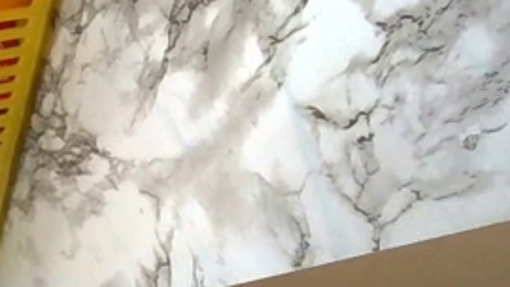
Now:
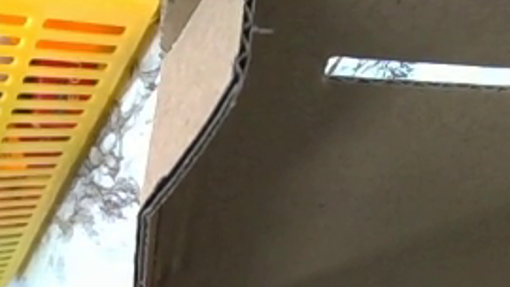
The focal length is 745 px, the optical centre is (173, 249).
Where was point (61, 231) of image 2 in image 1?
[22, 212]
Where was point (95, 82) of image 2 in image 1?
[19, 41]
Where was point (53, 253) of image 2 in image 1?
[20, 238]
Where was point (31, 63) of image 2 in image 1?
out of view
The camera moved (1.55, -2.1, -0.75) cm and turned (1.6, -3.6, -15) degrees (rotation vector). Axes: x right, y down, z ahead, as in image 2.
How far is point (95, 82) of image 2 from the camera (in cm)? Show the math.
Same point in image 1: (19, 41)
Lens distortion: small
With the camera's turn undone = (19, 41) rotated by (-1.6, 3.6, 15) degrees = (123, 39)
Shift in y = 39 − 82 = -43 px
Pixels from centre = 39 − 249 = -210 px
Depth = (focal length × move down − pixels from centre × move ahead) ÷ shift = (745 × (-2.1) − (-210) × (-0.75)) ÷ (-43) = (-1564.5 − 157.5) ÷ (-43) = -1722 ÷ (-43) = 40.0 cm
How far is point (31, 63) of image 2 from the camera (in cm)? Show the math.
Same point in image 1: out of view, so can't triangulate
Depth by eye ≈ 36.6 cm
